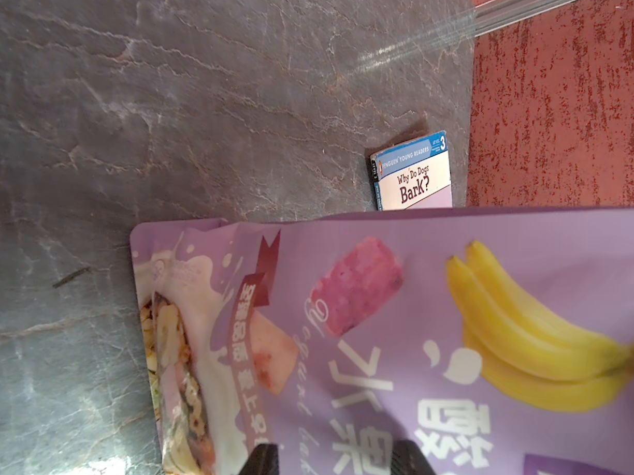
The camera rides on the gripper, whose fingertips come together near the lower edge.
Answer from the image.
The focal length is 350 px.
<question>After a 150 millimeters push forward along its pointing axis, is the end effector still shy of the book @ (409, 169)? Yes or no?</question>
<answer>yes</answer>
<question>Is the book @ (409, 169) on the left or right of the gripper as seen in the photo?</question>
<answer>Going by the photo, right.</answer>
